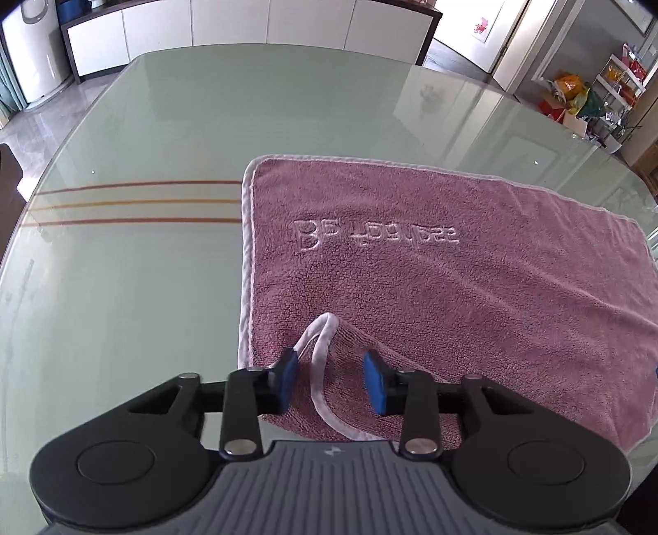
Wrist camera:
Where along the depth axis is the spot at <523, 371>, counting from the camera?
=> Approximately 195 millimeters.
Which one is deeper in the image, the spot at <311, 195> or the spot at <94, 349>?
=> The spot at <311, 195>, I'd say.
If I drew a straight line from the spot at <448, 287> to the spot at <94, 349>, how long would it be?
=> It comes to 256 millimeters.
